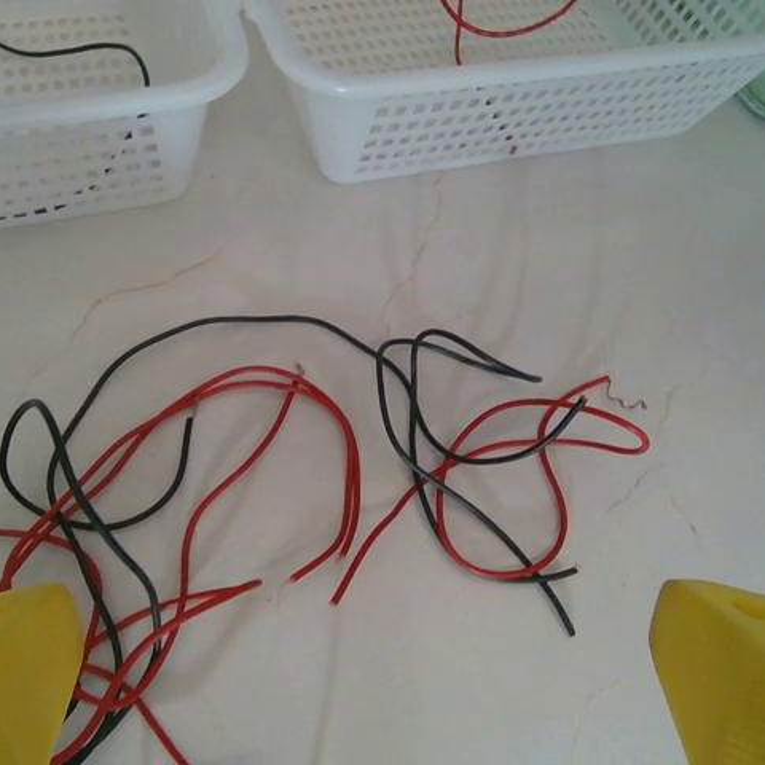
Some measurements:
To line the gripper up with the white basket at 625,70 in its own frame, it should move 13.7 centimetres to the right and 7.8 centimetres up.
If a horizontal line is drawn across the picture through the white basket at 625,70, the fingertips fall below it.
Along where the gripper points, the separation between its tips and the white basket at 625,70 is 29.3 centimetres.
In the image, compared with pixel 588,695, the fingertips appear higher.
